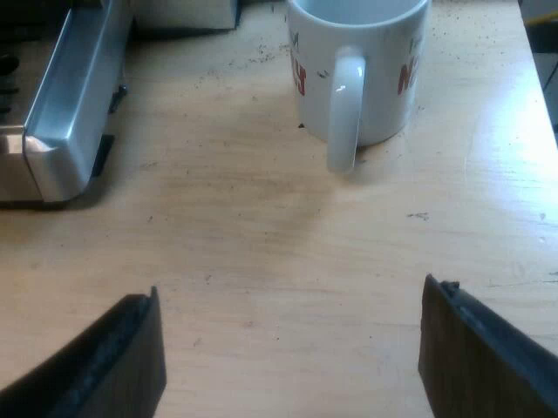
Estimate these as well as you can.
The white mug near [357, 65] is at a depth of 282 millimetres.
The distance between the lens and the spot at pixel [51, 138] is 305 millimetres.
The machine near [60, 122] is at a depth of 311 millimetres.
Comparing the spot at pixel [71, 302] with the spot at pixel [230, 112], the nearer to the camera is the spot at pixel [71, 302].
Of the pair the spot at pixel [163, 146] and the spot at pixel [69, 119], the one farther out is the spot at pixel [163, 146].
From where the picture was taken, the spot at pixel [325, 65] is about 300 millimetres away.
From the lens, the spot at pixel [378, 345] is about 282 millimetres away.
